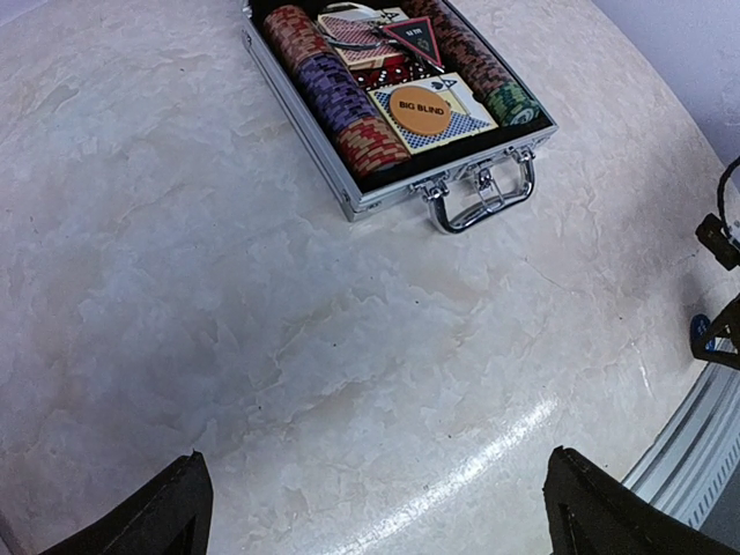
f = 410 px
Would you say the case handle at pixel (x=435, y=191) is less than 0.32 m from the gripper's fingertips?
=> Yes
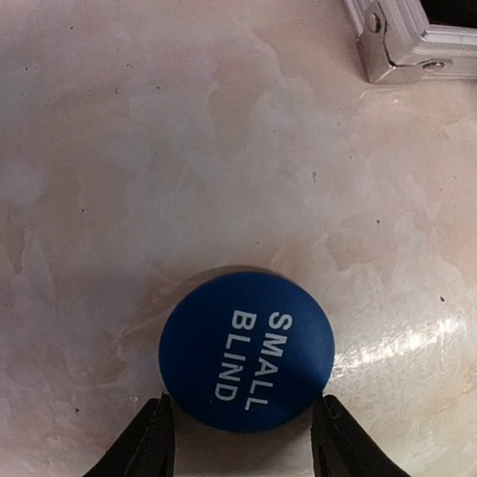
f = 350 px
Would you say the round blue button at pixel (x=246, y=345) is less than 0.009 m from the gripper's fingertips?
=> No
